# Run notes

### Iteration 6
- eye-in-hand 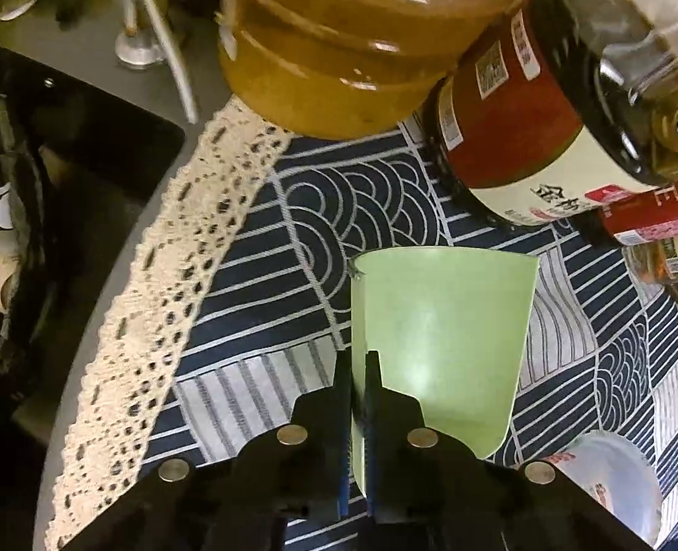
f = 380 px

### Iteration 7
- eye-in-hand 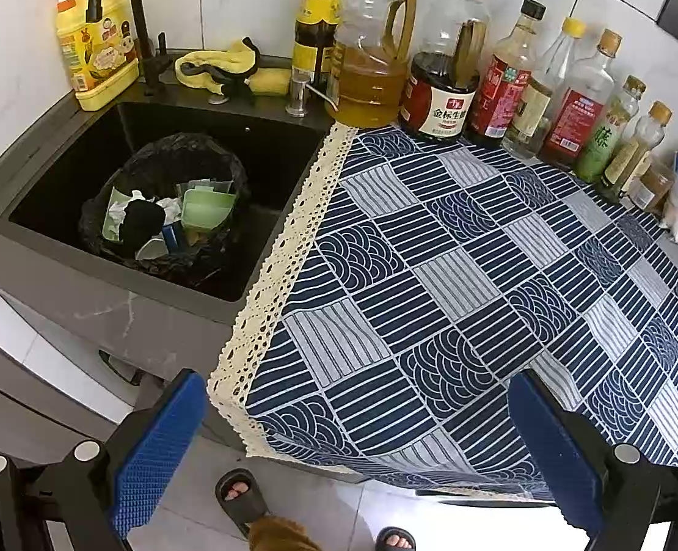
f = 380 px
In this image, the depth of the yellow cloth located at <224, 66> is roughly 0.54 meters.
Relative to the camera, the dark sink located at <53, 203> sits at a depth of 0.47 meters.
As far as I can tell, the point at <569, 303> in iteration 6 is 0.20 meters from the camera.
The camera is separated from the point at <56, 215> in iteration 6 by 0.20 meters.
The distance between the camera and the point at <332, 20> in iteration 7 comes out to 0.44 meters.
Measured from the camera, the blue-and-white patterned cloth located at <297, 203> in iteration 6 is 0.17 meters away.
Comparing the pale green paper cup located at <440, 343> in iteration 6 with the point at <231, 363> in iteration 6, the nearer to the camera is the pale green paper cup located at <440, 343> in iteration 6.
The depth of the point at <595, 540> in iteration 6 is 0.04 meters.
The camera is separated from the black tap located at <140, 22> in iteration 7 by 0.44 meters.
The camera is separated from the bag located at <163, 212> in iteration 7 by 0.50 meters.
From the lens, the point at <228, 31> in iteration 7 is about 0.55 meters away.
